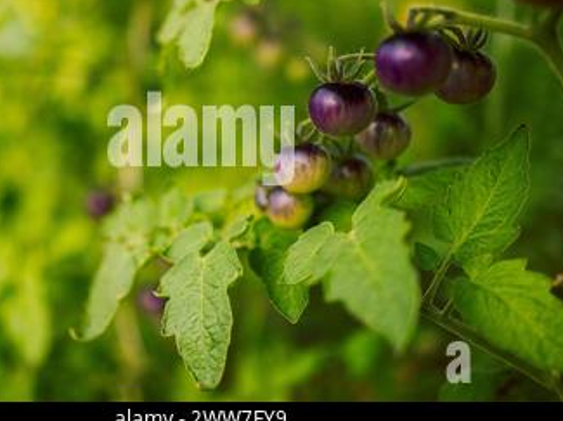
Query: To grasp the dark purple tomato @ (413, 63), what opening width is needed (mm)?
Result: About 29 millimeters.
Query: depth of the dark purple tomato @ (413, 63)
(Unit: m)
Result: About 0.547 meters.
